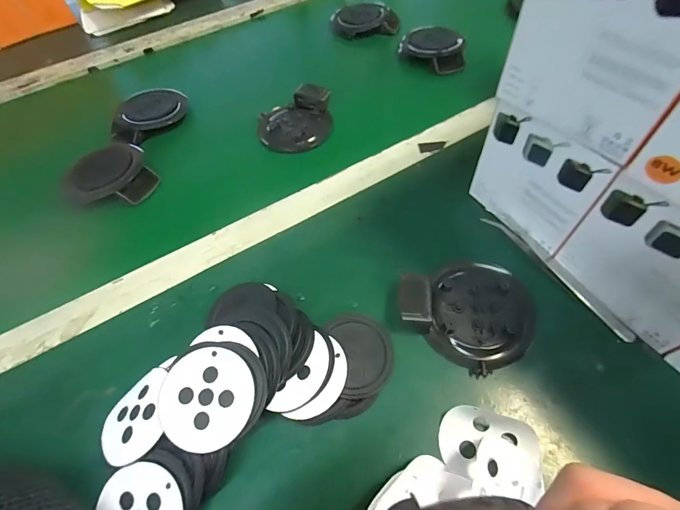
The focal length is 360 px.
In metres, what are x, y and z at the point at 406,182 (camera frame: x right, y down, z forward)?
(0.069, -0.075, 0.369)

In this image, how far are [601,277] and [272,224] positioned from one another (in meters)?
0.278

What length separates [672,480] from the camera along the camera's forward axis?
0.805 feet

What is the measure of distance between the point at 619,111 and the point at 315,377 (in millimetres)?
250

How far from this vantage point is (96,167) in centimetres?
39.3

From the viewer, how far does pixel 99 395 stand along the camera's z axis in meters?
0.270

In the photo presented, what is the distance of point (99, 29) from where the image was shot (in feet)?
1.917

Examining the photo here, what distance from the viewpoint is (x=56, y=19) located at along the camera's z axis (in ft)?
1.919

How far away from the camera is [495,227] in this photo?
0.332 metres

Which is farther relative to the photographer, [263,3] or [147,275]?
[263,3]

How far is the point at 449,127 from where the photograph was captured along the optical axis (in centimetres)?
41.0

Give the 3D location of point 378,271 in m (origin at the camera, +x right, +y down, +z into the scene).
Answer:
(0.035, 0.015, 0.328)

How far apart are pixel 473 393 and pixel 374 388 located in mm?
70

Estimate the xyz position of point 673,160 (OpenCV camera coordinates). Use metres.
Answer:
(0.175, -0.049, 0.187)

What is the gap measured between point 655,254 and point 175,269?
0.365 m

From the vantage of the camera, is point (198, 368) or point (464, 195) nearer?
point (198, 368)

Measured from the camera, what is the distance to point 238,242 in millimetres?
338

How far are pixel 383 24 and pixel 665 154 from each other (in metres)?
0.470

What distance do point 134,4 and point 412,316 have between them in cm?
66.5

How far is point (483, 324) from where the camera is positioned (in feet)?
0.904

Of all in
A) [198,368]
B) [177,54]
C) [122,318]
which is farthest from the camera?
[177,54]

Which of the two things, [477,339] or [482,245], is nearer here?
[477,339]

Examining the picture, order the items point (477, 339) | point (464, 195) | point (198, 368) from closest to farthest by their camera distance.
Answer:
point (198, 368)
point (477, 339)
point (464, 195)
